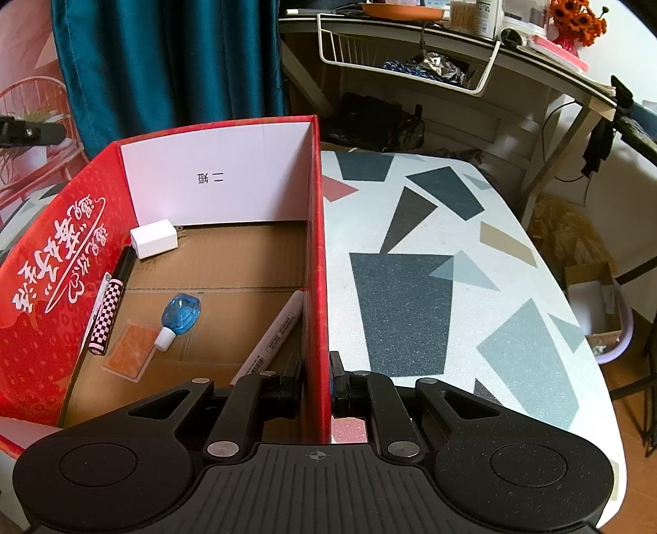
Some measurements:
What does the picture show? A black gripper is at the wall of an open red box with a few small items inside, on a table with a geometric pattern, with a teal curtain and a cluttered desk behind.
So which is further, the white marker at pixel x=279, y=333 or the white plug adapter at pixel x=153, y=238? The white plug adapter sits farther back.
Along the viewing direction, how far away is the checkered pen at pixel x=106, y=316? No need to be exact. Estimated at 24 cm.
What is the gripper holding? The gripper doesn't appear to be holding anything; it is by the side of the open box.
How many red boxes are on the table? There is one red box on the table.
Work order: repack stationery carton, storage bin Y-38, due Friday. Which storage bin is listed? Bin Y-38
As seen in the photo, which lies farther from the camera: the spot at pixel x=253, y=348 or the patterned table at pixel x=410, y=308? It's the patterned table at pixel x=410, y=308.
